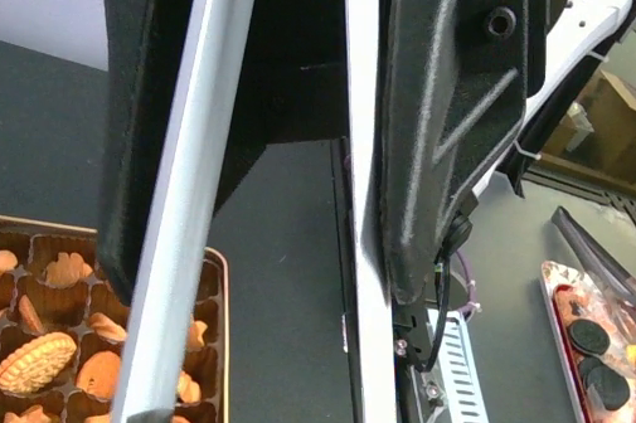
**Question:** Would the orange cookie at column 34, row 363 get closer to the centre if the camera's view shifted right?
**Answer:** no

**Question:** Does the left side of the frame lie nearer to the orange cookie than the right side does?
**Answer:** yes

